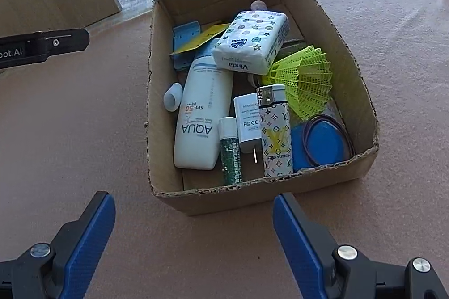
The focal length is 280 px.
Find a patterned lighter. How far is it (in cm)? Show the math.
Location: (275, 133)
Endpoints: (261, 132), (291, 129)
Apparent size = √((291 − 261)² + (132 − 129)²) = 30 px
True size ≈ 2.3 cm
Distance from the camera = focal length × true size ÷ apparent size = 280 × 2.3 ÷ 30 = 21.5 cm
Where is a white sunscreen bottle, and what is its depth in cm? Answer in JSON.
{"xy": [201, 117], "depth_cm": 24.5}
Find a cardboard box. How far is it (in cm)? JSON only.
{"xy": [163, 90], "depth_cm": 26.8}
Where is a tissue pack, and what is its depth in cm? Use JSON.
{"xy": [251, 43], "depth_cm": 23.5}
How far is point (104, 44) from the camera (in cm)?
43.1
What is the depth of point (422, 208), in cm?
16.3
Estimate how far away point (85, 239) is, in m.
0.081
